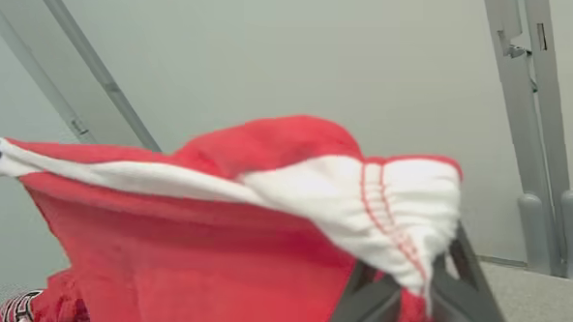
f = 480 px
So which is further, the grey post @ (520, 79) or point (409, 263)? the grey post @ (520, 79)
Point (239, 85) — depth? 98.7 cm
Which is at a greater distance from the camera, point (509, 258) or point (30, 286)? point (30, 286)
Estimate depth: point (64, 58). 125.7 cm
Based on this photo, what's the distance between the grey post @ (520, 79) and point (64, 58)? 105.8 cm
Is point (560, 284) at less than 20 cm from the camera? no
